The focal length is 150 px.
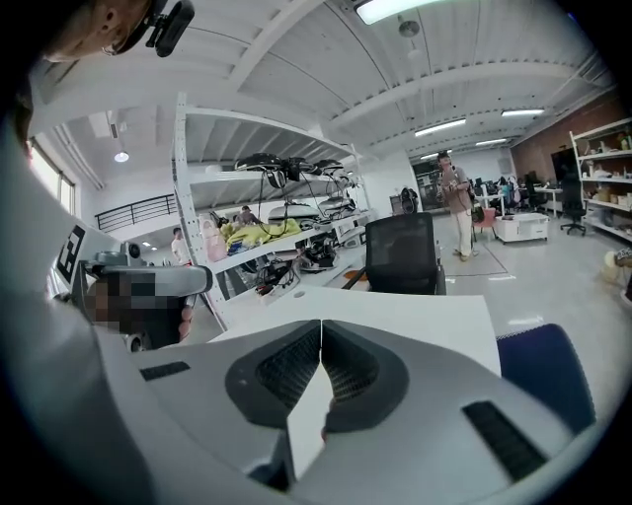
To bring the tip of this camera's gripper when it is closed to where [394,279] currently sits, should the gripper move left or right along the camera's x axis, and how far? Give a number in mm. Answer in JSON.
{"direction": "right", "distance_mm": 519}

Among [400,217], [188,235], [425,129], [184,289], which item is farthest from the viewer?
[425,129]

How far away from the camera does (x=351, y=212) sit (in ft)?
5.427

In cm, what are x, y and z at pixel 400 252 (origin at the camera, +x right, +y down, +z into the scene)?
(54.0, 2.9, 93.2)

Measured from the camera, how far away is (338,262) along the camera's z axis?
1.410m

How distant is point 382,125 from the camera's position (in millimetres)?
2794

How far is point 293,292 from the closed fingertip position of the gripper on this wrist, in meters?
0.682

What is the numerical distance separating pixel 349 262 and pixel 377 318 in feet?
3.398

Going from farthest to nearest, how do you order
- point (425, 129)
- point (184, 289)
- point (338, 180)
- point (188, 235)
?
point (425, 129) → point (338, 180) → point (188, 235) → point (184, 289)

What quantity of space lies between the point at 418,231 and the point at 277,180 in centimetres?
93.7

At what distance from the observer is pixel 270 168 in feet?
2.949

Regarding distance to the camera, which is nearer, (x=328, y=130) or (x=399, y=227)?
(x=399, y=227)

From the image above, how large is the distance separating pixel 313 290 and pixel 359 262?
3.223 feet

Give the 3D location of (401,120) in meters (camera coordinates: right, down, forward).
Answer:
(1.888, -2.951, 2.576)

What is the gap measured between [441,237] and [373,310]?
3720 mm

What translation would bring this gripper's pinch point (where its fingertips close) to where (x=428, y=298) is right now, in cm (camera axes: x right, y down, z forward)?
(35.8, 11.2, 30.3)

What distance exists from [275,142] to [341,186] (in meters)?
0.762

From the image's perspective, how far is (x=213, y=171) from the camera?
2.925 feet

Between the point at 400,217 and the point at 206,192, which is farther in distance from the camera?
the point at 400,217

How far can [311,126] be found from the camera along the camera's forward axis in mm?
2103

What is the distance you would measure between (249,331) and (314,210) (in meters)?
1.015

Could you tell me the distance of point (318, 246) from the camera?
1641 millimetres

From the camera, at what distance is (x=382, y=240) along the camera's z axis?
3.376ft

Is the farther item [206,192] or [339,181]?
[339,181]

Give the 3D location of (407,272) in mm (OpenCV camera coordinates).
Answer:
(570, 164, 887)

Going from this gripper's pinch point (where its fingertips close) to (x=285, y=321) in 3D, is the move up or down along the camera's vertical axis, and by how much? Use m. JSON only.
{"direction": "down", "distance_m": 0.228}

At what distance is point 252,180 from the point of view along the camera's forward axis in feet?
2.610
